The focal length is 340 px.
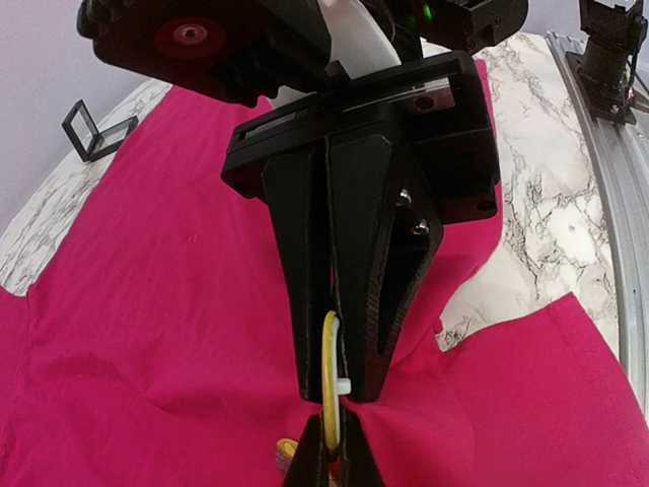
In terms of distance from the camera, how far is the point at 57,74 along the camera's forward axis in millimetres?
382

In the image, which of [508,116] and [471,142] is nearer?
[471,142]

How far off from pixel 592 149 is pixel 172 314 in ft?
1.344

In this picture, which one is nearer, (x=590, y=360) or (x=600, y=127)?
(x=590, y=360)

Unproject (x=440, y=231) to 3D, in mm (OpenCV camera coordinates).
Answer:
(46, -8, 137)

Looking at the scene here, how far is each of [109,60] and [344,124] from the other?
0.070 metres

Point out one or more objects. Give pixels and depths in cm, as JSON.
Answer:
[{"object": "brooch", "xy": [329, 354], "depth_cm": 8.9}]

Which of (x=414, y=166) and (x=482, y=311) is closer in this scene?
(x=414, y=166)

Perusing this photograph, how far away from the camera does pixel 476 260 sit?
212 millimetres

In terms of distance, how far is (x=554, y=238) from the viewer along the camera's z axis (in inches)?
8.55

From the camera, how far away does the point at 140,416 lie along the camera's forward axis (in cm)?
18.3

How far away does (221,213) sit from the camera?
0.907ft

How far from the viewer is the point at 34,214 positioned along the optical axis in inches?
13.82

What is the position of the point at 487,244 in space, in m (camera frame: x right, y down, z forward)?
(0.108, -0.004, 0.219)

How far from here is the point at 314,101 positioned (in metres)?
0.116

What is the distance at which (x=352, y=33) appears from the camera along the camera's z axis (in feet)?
0.302

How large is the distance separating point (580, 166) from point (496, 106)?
0.115m

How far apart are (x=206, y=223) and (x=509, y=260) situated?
236 mm
